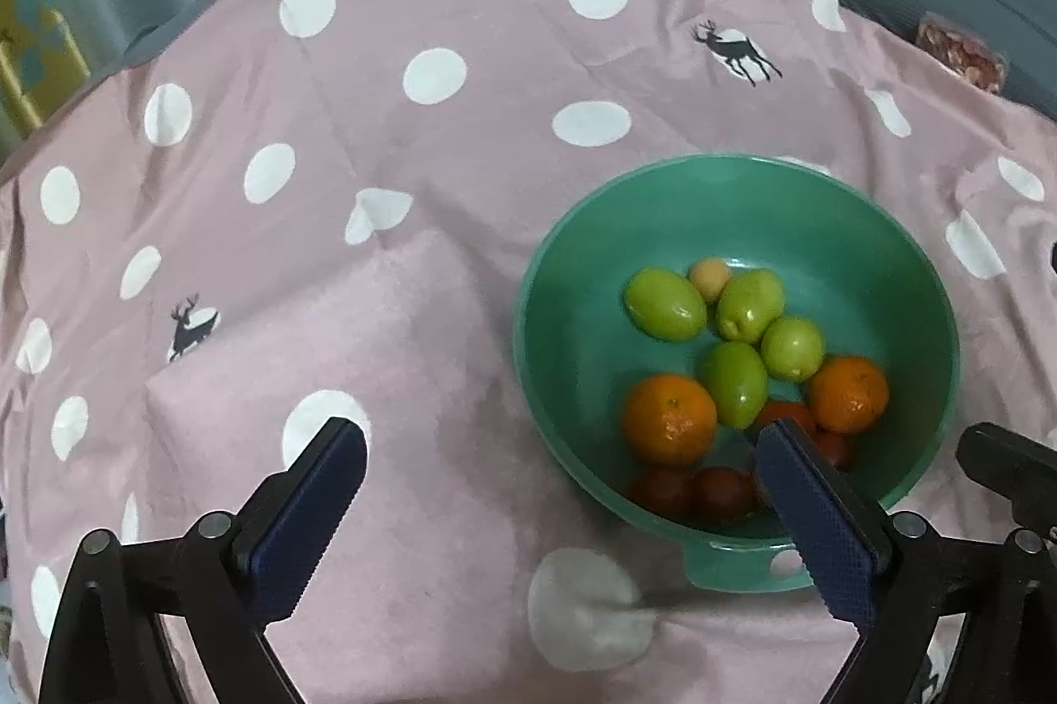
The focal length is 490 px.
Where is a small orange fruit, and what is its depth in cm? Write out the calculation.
Position in the image: (671, 418)
Endpoints: (623, 411), (715, 429)
Span in the image = √((715 − 623)² + (429 − 411)²) = 94 px
True span ≈ 4.3 cm
Depth = focal length × true span / span in the image = 490 × 4.3 / 94 = 22.4 cm
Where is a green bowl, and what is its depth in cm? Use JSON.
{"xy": [852, 271], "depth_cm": 24.7}
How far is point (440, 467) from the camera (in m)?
0.242
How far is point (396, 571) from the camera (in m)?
0.215
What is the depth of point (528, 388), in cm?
18.8
